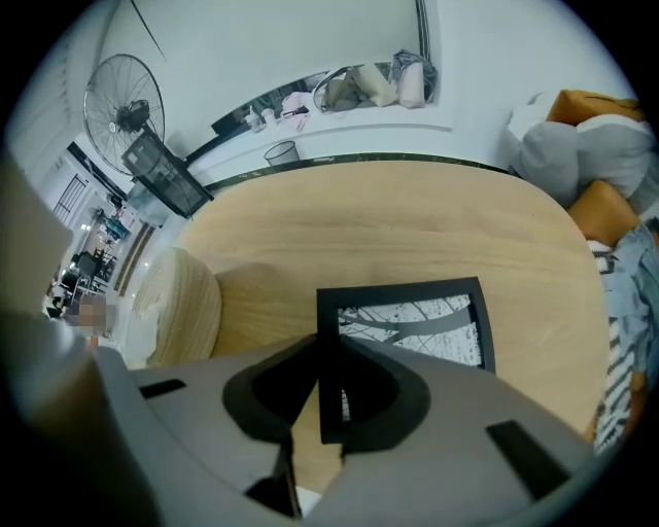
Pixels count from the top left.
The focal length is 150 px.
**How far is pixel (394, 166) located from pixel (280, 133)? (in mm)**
roughly 1044 mm

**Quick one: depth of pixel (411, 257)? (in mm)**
roughly 158 mm

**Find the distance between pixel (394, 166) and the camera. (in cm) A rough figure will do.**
roughly 24 cm

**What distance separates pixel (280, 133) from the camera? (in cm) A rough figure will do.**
roughly 87 cm

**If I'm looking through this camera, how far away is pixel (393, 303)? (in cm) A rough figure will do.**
roughly 11 cm

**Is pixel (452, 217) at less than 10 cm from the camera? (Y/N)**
N

